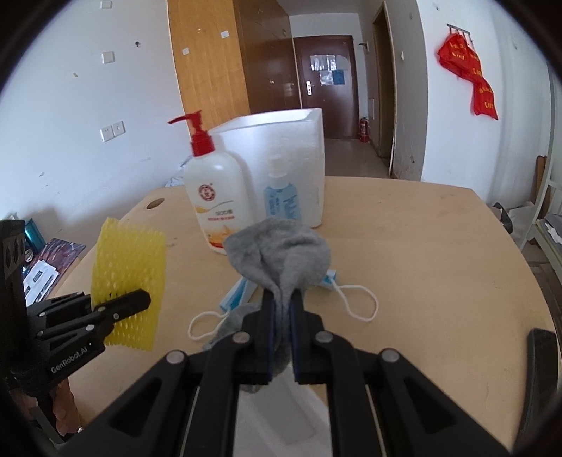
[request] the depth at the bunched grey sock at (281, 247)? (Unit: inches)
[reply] 5.3 in
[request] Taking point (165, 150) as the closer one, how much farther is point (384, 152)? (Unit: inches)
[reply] 48.9 in
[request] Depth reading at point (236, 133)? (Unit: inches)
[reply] 10.2 in
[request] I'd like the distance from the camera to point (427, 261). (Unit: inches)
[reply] 9.5 in
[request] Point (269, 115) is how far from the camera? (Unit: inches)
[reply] 15.1 in
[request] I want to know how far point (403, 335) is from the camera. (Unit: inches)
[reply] 6.7 in
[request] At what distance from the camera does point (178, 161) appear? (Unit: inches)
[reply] 60.8 in
